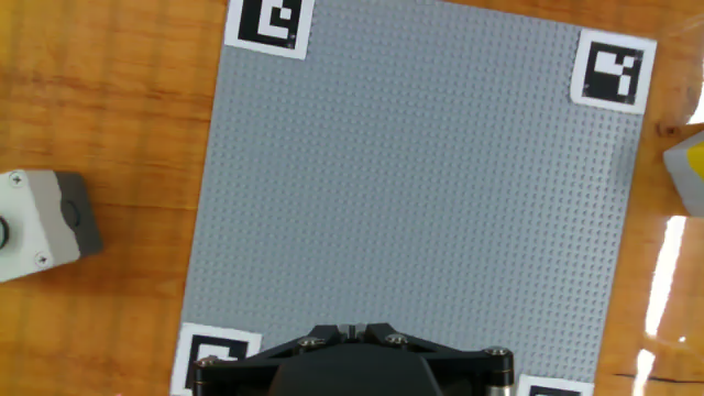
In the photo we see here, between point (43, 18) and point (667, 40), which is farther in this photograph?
point (667, 40)

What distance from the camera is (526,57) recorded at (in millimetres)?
431

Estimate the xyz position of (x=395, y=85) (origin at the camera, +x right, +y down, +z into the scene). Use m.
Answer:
(0.034, -0.103, 0.428)

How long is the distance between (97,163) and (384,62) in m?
0.26

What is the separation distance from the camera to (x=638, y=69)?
437mm

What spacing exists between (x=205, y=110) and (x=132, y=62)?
0.234 feet

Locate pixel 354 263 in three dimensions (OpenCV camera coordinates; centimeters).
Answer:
(-0.1, 5.1, 43.0)

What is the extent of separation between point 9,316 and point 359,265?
29.7 cm

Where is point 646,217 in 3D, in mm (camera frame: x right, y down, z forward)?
(260, 11, 448)

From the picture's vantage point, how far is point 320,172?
427 millimetres

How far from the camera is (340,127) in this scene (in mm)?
426

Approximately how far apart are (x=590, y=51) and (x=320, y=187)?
263 millimetres

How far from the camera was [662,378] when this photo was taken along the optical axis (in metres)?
0.46

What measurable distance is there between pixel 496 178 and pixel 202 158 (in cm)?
25.4

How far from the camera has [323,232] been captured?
42.8 cm

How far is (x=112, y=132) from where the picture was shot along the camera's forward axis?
417 mm

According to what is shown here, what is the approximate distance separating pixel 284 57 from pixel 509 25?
7.70 inches

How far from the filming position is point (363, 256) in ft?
1.41

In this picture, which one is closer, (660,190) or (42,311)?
(42,311)

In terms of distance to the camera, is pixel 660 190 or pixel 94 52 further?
pixel 660 190

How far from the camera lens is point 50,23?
16.11 inches
